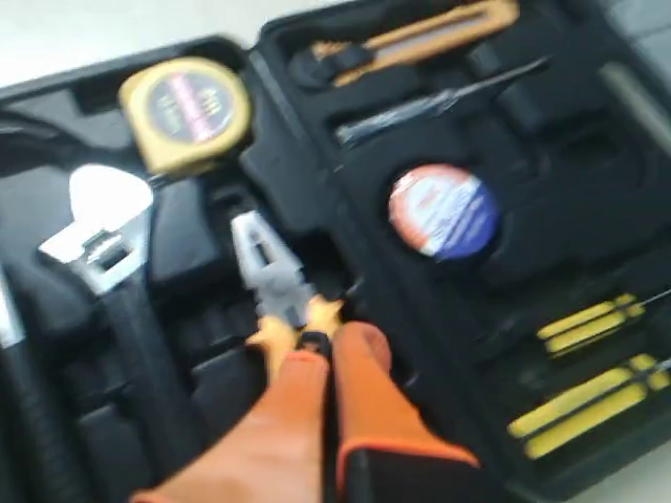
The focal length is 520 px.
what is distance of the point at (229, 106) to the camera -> 25.9 centimetres
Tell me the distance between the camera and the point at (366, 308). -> 22.8 centimetres
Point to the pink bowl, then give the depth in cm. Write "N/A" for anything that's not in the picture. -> N/A
